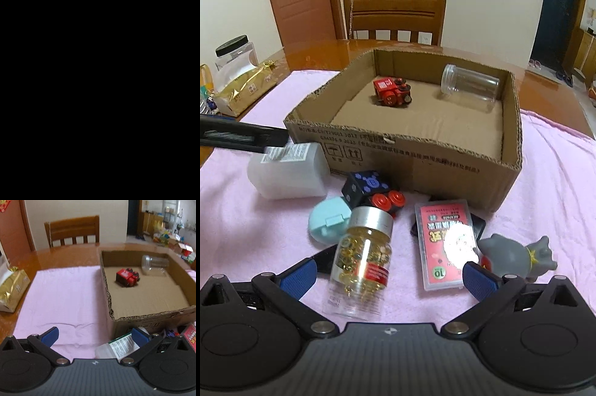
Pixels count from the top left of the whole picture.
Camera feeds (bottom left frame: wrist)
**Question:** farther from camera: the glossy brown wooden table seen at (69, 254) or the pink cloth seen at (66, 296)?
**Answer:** The glossy brown wooden table

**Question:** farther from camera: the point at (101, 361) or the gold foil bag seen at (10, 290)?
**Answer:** The gold foil bag seen at (10, 290)

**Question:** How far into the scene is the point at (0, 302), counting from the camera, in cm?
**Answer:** 21.7 centimeters

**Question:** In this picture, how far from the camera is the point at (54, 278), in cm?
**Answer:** 34.2 centimeters

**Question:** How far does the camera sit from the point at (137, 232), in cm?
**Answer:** 329.8 centimeters

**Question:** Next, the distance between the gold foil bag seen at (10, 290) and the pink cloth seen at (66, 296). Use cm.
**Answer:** 16.5 centimeters

